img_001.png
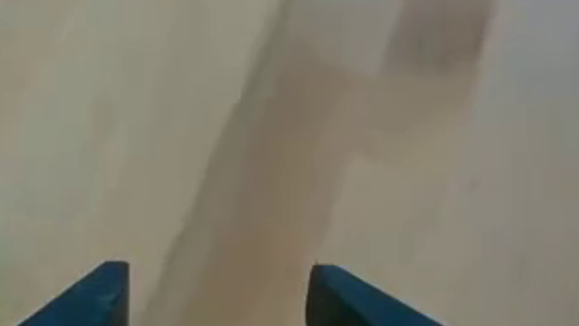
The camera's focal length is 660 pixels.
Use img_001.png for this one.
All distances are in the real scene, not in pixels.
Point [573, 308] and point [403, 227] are 82 millimeters apart.
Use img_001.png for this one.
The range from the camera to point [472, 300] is 326 millimeters.
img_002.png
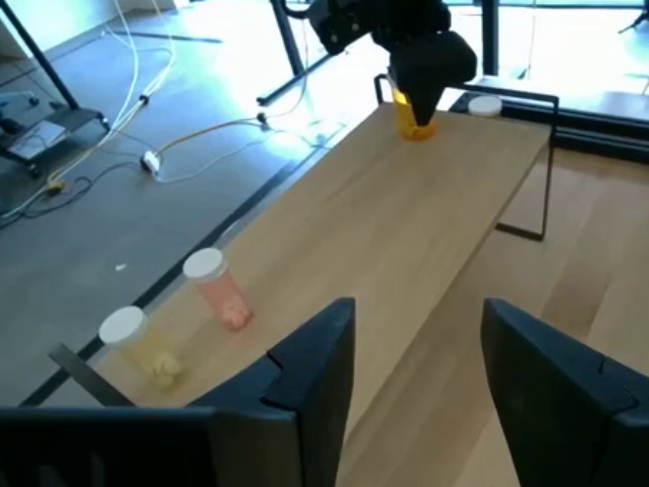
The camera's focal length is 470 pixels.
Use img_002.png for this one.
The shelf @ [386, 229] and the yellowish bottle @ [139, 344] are 202 millimeters apart.
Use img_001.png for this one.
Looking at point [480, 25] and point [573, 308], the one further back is point [480, 25].
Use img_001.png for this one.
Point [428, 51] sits 391 millimeters from the camera.
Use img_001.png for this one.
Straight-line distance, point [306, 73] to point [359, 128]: 44 millimeters.
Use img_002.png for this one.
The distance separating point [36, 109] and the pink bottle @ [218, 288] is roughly 4150 millimeters.
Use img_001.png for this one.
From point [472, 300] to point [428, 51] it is 143 millimeters.
